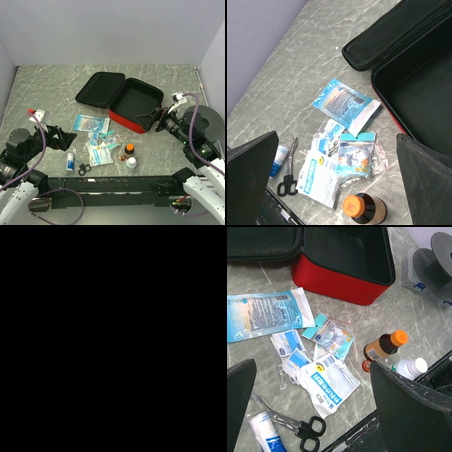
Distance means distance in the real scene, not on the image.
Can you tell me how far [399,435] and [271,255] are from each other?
351 mm

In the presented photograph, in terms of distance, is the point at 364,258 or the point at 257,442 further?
the point at 364,258

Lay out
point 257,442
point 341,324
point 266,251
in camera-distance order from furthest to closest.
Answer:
point 341,324 → point 266,251 → point 257,442

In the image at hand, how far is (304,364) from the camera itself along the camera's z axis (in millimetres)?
374

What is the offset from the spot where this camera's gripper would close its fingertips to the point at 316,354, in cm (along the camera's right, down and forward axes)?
(-2.6, 1.2, 25.2)

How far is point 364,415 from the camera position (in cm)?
40.5

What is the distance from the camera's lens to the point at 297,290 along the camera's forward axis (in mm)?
429

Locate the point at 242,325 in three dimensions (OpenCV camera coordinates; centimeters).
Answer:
(-17.4, -2.6, 34.8)

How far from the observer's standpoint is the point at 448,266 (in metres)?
0.557

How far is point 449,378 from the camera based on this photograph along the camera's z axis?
544 millimetres

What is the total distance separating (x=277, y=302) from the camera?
1.273 ft

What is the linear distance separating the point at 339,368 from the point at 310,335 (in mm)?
86

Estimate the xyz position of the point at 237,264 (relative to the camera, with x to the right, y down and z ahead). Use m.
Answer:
(-0.210, -0.154, 0.398)

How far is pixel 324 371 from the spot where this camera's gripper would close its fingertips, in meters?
0.232

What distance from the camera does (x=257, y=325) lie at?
0.359 metres

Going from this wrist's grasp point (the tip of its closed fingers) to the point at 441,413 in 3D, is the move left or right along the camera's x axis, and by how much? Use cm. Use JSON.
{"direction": "right", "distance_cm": 5.2}

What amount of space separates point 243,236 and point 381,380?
0.383 meters

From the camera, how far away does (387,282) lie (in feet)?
1.600

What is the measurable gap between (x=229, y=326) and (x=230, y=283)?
97 millimetres

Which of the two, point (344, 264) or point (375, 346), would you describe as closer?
point (375, 346)

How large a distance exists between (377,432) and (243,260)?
41.1 centimetres

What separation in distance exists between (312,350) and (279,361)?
0.070 metres

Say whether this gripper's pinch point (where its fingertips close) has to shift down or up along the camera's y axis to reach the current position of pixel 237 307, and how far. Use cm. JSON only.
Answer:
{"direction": "up", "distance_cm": 7.8}

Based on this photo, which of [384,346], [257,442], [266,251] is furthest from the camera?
[384,346]

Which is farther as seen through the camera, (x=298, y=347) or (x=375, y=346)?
(x=375, y=346)

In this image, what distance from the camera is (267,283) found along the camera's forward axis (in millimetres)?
413

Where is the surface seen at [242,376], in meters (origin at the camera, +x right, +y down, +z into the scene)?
(-0.060, 0.023, 0.119)
